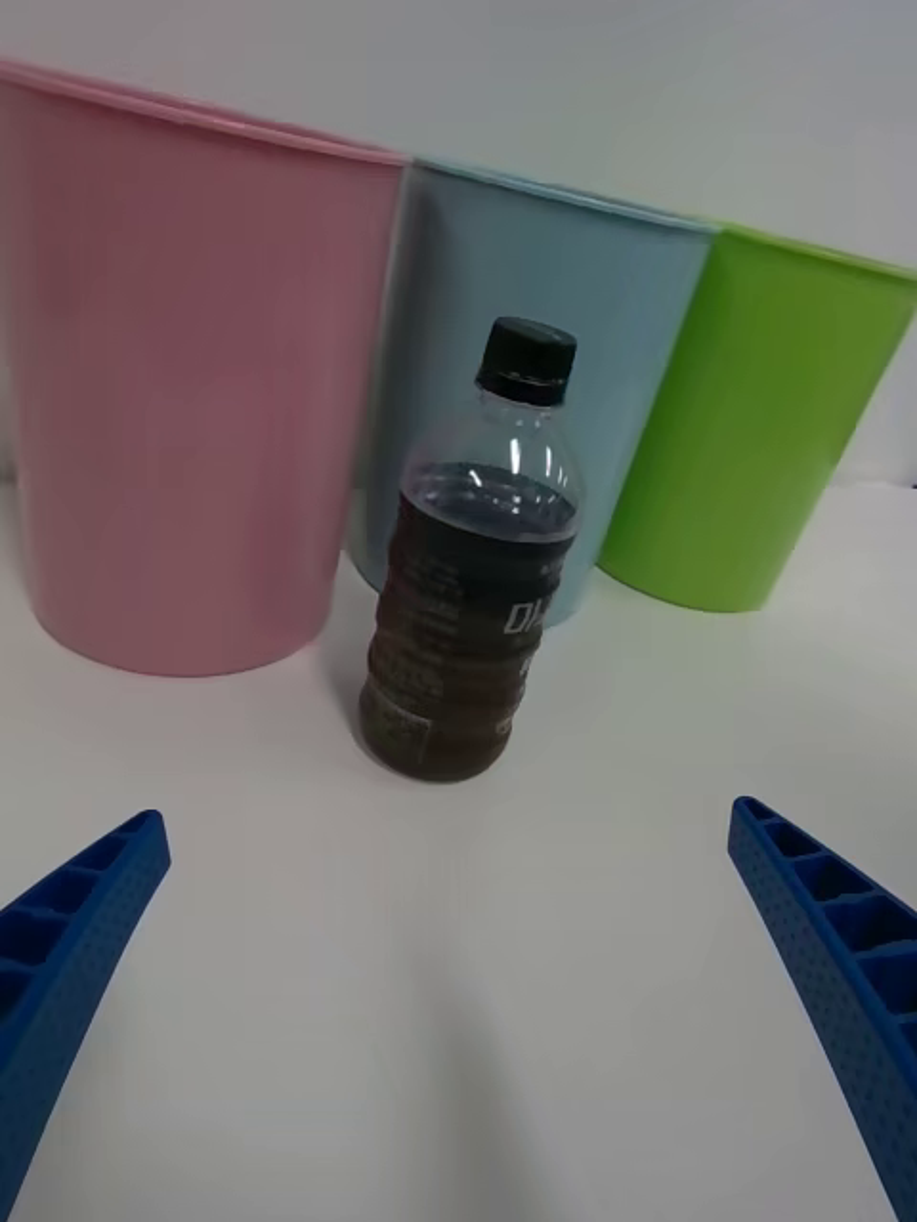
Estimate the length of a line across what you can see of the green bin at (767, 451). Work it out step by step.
Physical size ≈ 22.1 cm
Edges: (690, 607), (824, 251)
Size in pixels = √((824 − 690)² + (607 − 251)²) = 380 px
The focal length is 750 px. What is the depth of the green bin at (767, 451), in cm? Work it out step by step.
Depth = focal length × physical size / size in pixels = 750 × 22.1 / 380 = 43.6 cm
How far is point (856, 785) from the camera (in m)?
0.370
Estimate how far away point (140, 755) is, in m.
0.300
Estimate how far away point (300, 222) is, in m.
0.258
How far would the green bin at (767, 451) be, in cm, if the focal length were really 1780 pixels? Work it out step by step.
Depth = focal length × physical size / size in pixels = 1780 × 22.1 / 380 = 103.5 cm
